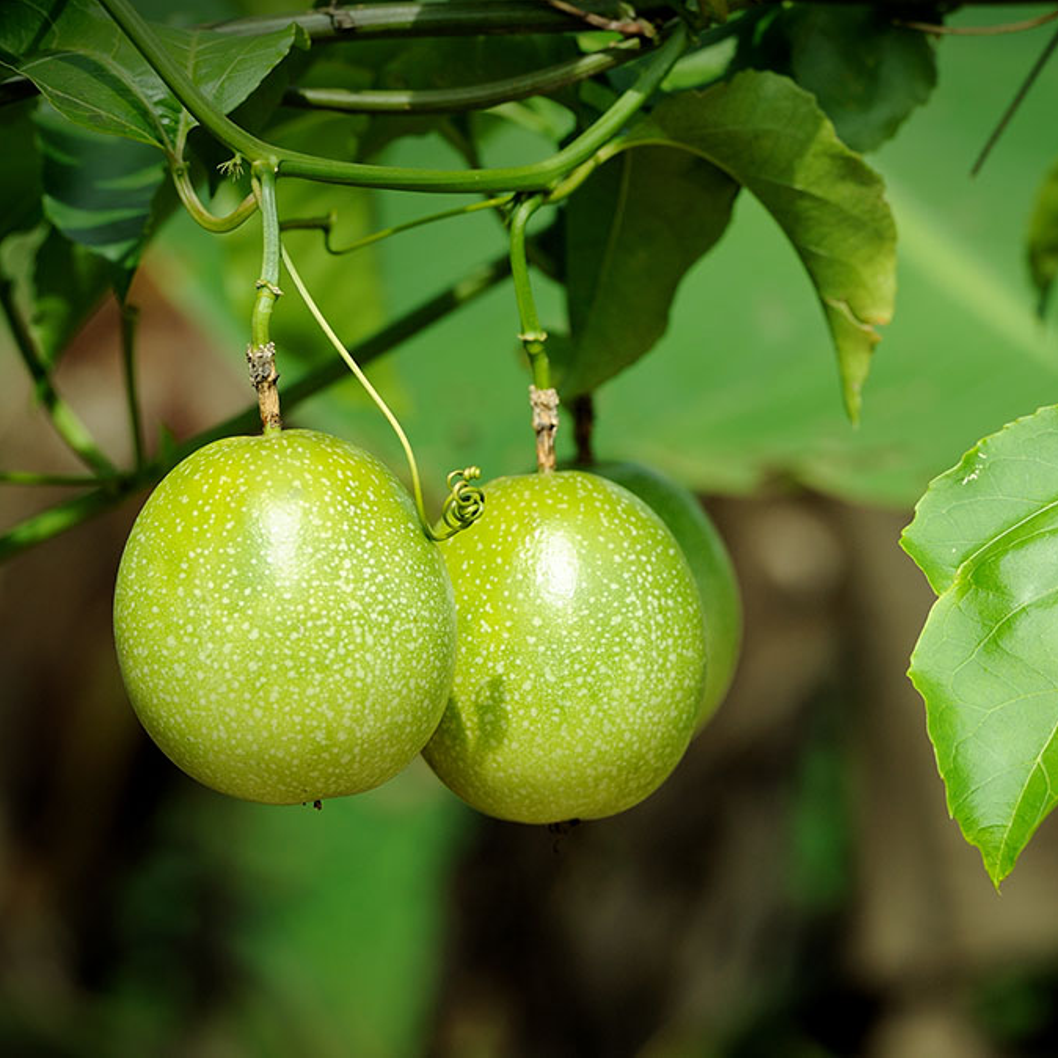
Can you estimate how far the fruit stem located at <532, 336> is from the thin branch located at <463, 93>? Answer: 2.2 inches
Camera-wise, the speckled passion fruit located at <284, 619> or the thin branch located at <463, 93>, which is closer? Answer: The speckled passion fruit
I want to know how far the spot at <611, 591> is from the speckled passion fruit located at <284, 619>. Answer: 2.7 inches
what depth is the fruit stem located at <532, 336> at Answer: 15.2 inches
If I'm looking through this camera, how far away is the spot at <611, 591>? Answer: 15.0 inches
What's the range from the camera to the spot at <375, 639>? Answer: 13.6 inches
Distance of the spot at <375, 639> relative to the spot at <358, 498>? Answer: 1.1 inches
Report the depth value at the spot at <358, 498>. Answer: 13.9 inches
